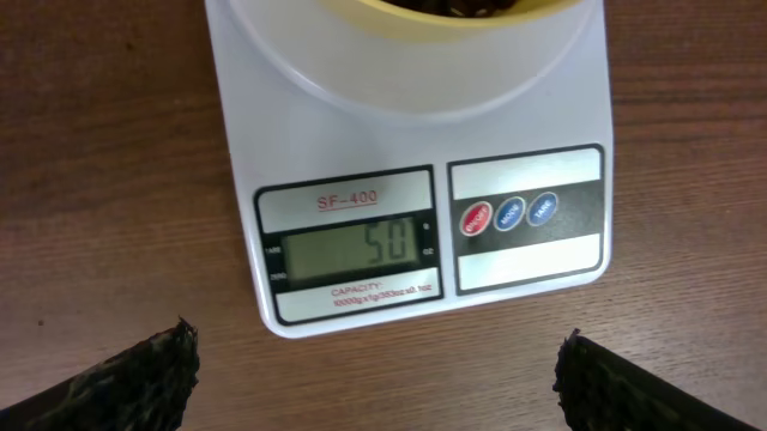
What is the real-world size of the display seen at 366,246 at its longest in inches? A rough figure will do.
About 2 in
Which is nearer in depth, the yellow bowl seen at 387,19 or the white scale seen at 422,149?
The yellow bowl
